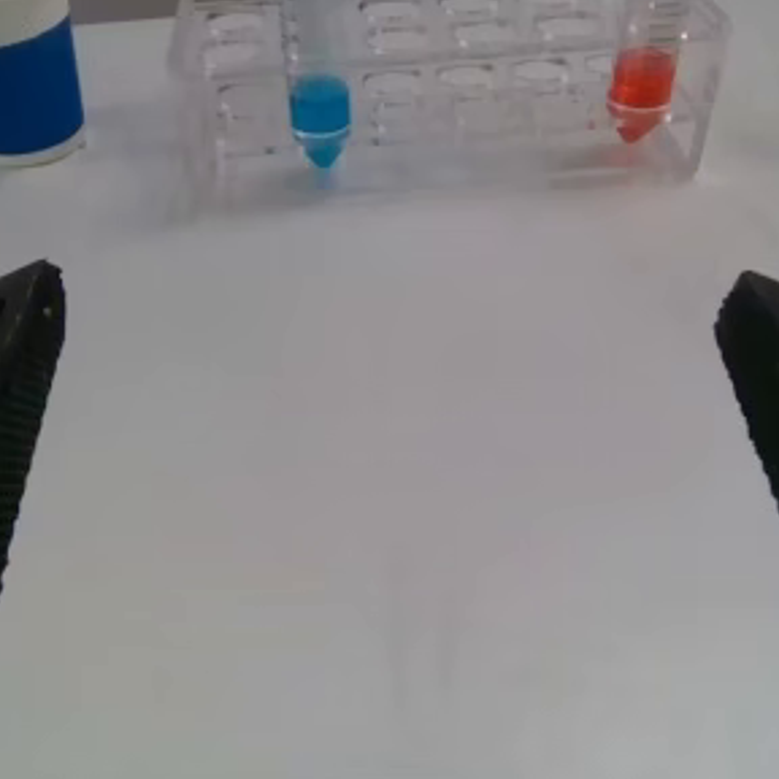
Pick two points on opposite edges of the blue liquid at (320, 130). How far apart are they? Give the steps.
Real size: about 4.2 cm
Endpoints: (320, 74), (320, 166)
Size in the image = 166 - 74 = 92 px
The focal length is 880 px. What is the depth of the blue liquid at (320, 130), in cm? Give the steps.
Depth = focal length * real size / size in the image = 880 * 4.2 / 92 = 40.2 cm
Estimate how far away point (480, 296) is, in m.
0.354
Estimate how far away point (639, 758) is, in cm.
21.5
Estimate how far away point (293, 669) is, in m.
0.240
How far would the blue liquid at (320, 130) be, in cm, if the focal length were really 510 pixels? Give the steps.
Depth = focal length * real size / size in the image = 510 * 4.2 / 92 = 23.3 cm
